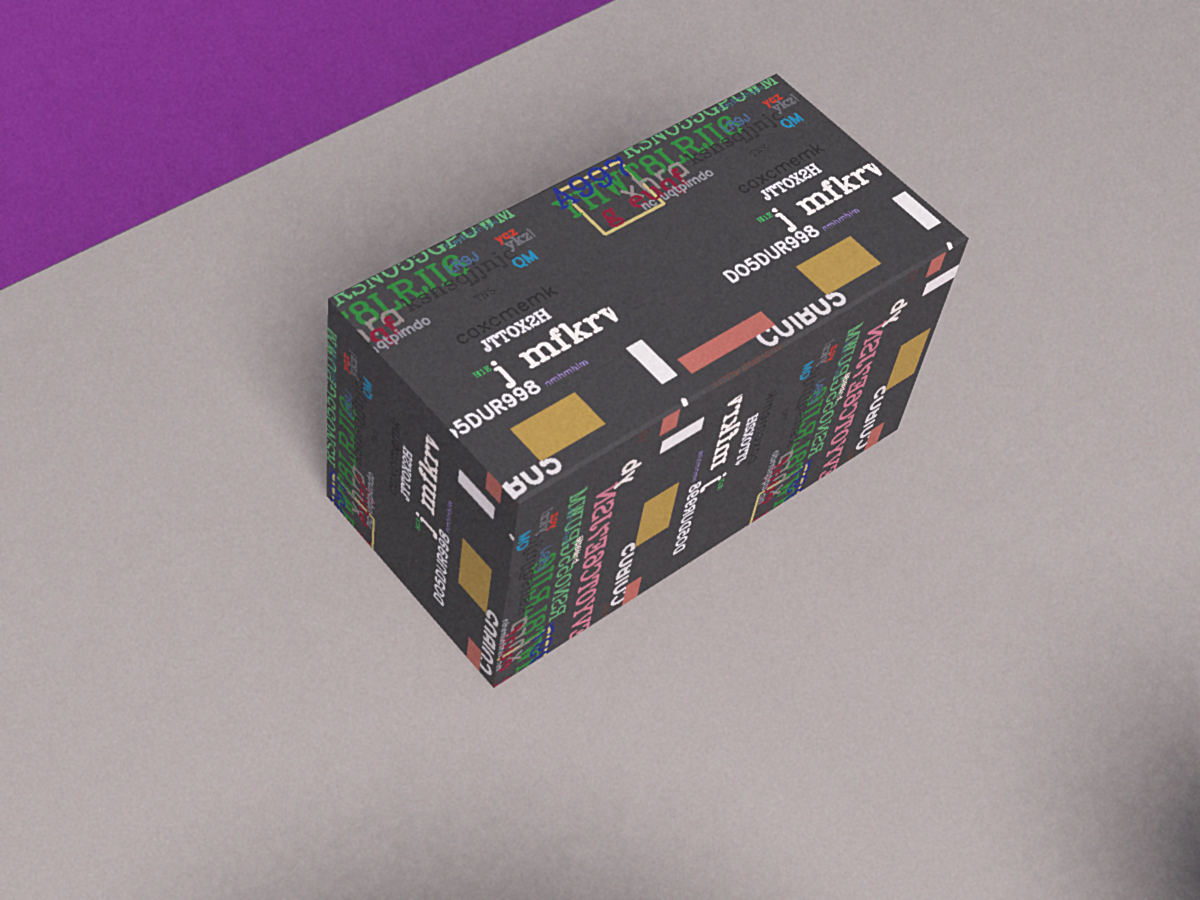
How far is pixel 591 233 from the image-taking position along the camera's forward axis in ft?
1.41

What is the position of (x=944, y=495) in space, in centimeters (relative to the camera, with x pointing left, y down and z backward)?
(-8.5, 1.1, -48.7)

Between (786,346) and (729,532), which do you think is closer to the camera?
(786,346)

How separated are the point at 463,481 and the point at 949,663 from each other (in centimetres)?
13.0

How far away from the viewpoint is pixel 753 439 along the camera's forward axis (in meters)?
0.44

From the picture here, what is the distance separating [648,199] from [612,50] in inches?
5.86

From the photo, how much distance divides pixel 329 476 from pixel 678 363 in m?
0.10

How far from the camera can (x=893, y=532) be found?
0.48 m

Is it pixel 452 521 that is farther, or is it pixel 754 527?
pixel 754 527

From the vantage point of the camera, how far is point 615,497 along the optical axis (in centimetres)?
41.2

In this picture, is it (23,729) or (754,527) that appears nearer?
(23,729)

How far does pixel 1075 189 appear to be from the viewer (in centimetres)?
56.0

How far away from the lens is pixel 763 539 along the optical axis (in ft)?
1.55

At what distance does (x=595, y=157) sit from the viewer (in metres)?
0.55

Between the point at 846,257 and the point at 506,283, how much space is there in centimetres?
7.6

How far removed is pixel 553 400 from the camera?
1.312 ft

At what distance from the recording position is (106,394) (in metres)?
0.48

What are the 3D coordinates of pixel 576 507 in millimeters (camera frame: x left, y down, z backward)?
(5, 12, -403)

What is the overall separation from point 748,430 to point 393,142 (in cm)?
16.0

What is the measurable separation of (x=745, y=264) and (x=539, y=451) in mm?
70

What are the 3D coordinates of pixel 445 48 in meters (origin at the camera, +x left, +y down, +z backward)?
(0.123, -0.319, -1.574)
